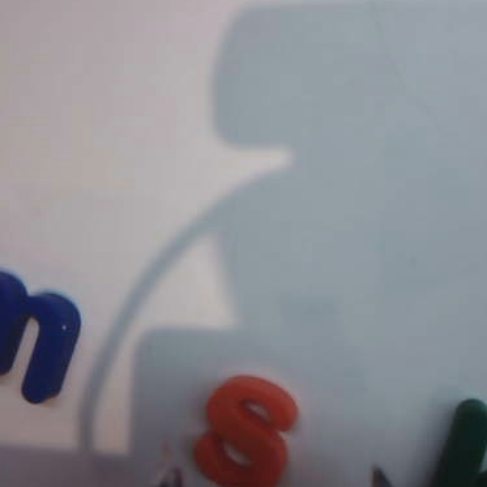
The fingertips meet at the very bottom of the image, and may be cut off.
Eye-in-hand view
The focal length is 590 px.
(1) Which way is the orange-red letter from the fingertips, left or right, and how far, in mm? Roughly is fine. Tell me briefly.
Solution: 10 millimeters to the left or so.
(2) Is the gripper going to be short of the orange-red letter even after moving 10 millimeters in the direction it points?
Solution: Yes
